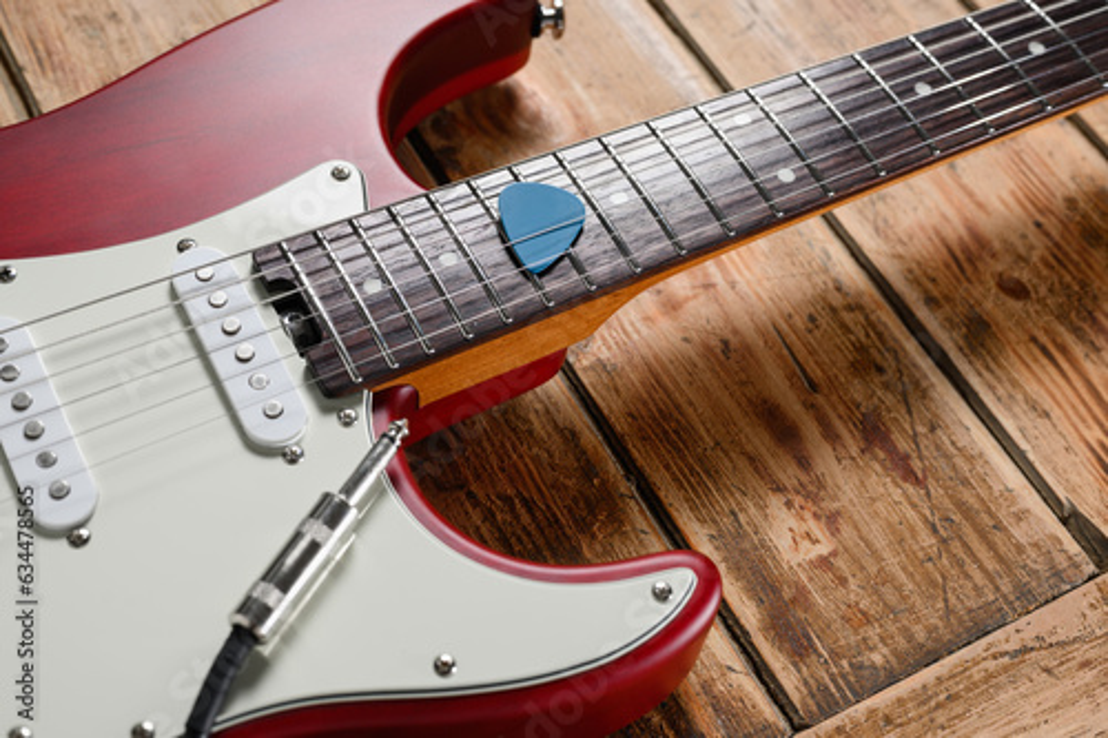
Compute the real length of the fret wire @ (x=322, y=313). I need it in inches. Reply in plain English. -> My estimate is 2.0 inches.
Tell me the actual length of the chrome hardware @ (x=315, y=546). I need it in inches. Reply in plain English. -> Looks like 3.0 inches.
Quick check: width of the chrome hardware @ (x=315, y=546)? I need it in inches. Reply in plain English. -> roughly 0.6 inches
How wide does the hand have to open to take the blue guitar pick? I need it in inches. Reply in plain English. -> I'd say 1.1 inches.
